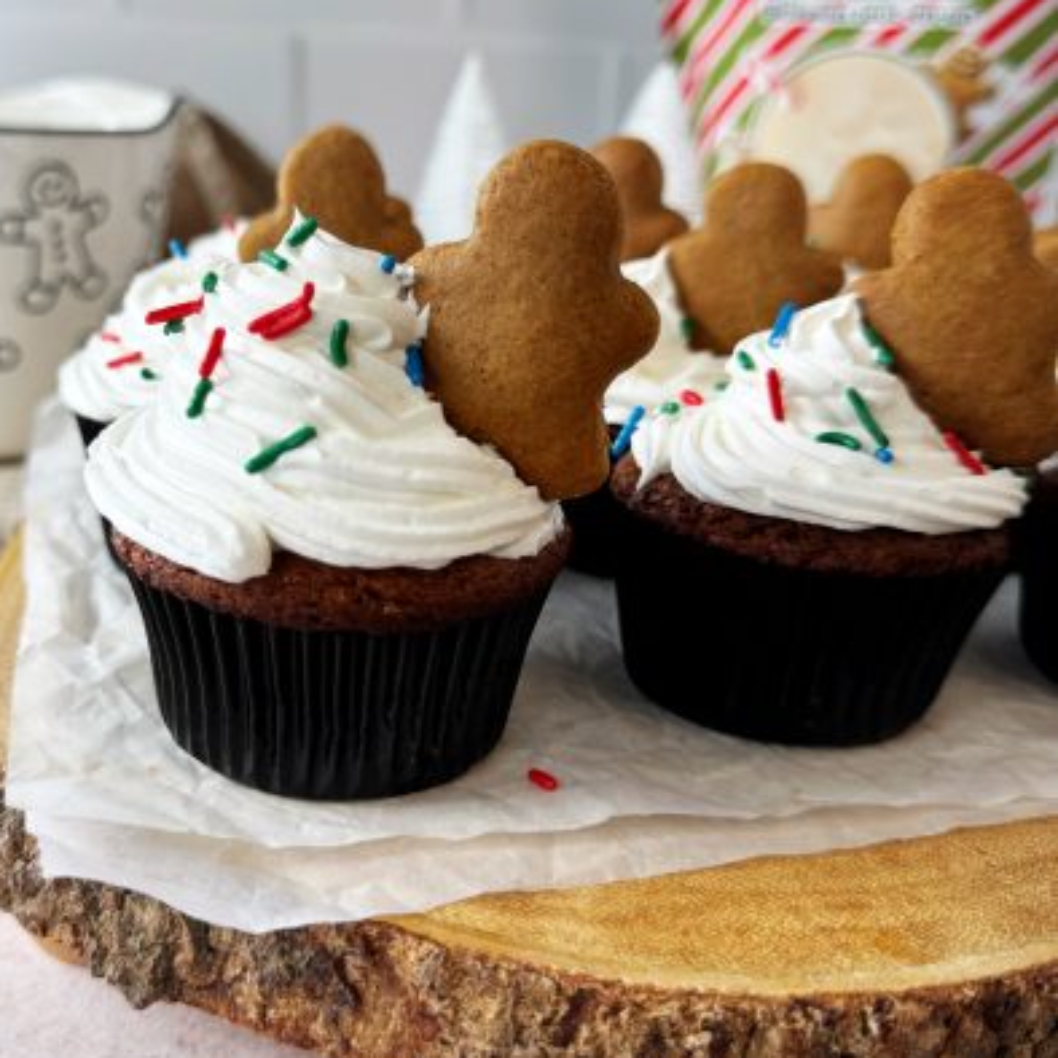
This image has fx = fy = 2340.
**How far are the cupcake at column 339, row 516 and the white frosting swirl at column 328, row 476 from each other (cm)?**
0.6

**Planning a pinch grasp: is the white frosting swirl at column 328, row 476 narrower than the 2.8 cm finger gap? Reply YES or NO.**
NO

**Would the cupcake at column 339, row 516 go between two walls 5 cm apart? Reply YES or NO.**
NO

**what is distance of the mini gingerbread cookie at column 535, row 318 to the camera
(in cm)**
34.3

